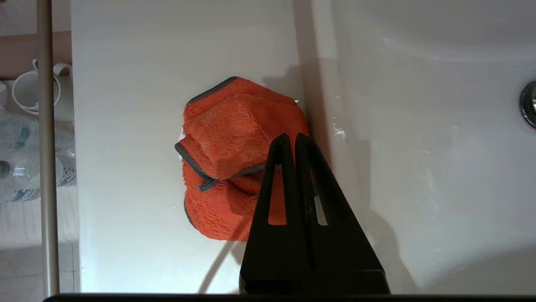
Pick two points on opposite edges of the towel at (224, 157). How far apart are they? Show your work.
True size ≈ 12.8 cm
Endpoints: (189, 219), (265, 87)
Size in the image = √((265 − 189)² + (219 − 87)²) = 152 px
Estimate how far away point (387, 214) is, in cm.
27.9
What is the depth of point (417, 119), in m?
0.299
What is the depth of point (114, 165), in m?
0.245
